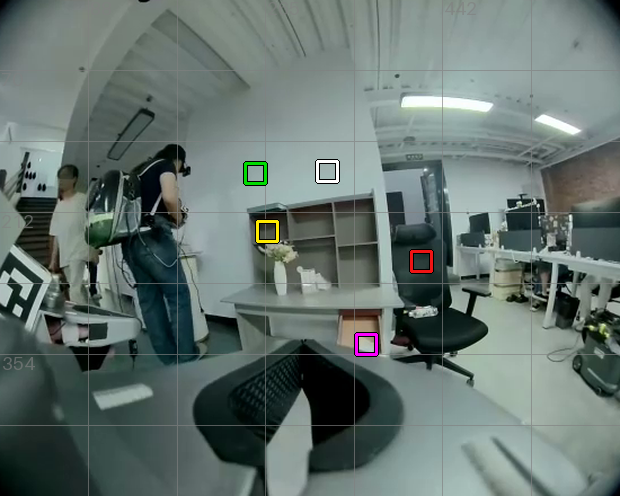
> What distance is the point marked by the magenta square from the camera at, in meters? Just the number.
0.67
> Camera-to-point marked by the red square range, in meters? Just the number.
1.25
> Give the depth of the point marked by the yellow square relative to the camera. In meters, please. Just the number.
1.33
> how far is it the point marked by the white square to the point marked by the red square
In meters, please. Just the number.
1.02
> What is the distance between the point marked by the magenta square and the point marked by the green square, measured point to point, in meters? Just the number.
1.44
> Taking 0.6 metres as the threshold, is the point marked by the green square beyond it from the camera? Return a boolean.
True
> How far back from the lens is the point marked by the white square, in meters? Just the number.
1.18
